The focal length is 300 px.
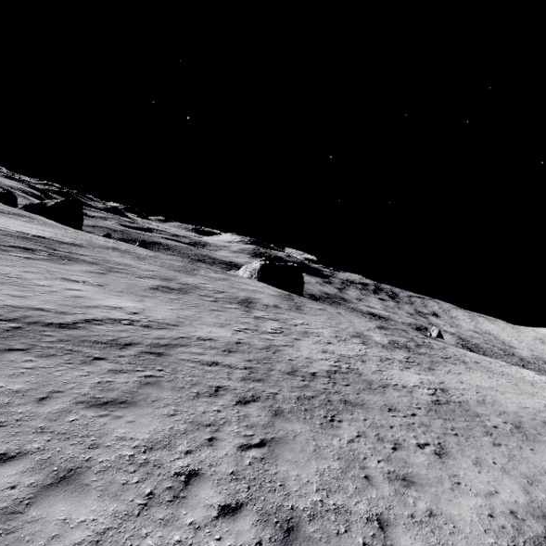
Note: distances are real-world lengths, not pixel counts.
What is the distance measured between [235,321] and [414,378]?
40.4ft

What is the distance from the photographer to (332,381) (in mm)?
14258

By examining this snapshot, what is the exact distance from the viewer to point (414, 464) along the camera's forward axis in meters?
8.98

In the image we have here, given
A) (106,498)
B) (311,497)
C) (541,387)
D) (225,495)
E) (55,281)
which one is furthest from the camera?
(541,387)

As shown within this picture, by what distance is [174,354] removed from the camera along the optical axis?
12.1 m

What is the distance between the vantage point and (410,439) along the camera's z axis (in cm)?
1051

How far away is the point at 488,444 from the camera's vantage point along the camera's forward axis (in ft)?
39.6

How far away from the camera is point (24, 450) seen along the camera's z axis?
5.64 m

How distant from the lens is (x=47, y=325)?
11445mm

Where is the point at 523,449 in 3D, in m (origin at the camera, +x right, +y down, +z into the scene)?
(10.57, 7.45, 12.56)

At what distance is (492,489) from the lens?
883cm

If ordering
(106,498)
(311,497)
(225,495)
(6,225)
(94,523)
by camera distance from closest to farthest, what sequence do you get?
(94,523) < (106,498) < (225,495) < (311,497) < (6,225)

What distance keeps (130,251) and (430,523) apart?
144 ft

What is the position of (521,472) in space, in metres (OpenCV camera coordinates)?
(8.72, 7.00, 10.45)

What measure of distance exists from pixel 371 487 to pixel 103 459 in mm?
6157

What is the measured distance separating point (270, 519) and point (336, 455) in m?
3.25

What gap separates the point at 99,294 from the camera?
18.0 meters

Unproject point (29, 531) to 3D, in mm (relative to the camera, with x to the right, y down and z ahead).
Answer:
(-3457, 3676, 4333)

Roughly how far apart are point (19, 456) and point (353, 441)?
27.2 ft

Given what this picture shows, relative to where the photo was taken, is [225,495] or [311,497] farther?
[311,497]

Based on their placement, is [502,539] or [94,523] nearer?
[94,523]

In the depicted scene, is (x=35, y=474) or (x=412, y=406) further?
(x=412, y=406)

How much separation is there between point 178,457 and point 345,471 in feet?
13.9
